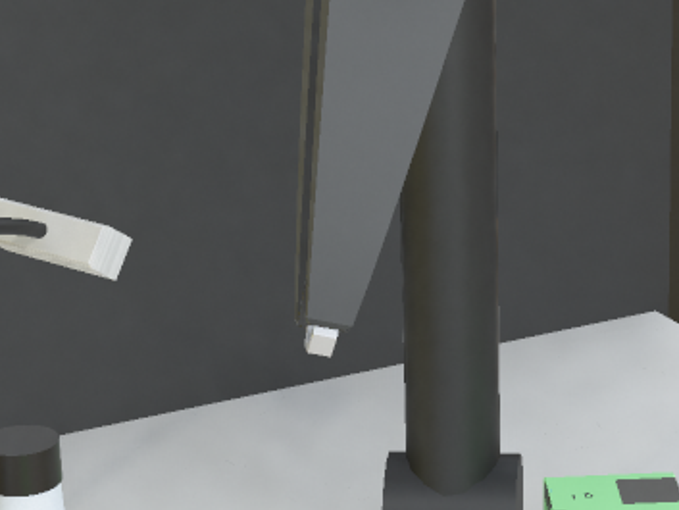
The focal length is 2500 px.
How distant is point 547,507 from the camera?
4.329 feet

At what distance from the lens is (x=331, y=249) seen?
84.0cm

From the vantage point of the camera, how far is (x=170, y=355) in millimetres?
1759

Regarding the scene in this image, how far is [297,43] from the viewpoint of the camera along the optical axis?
173.3cm

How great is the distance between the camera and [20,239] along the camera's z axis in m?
1.408

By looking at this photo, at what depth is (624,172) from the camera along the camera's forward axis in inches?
74.12
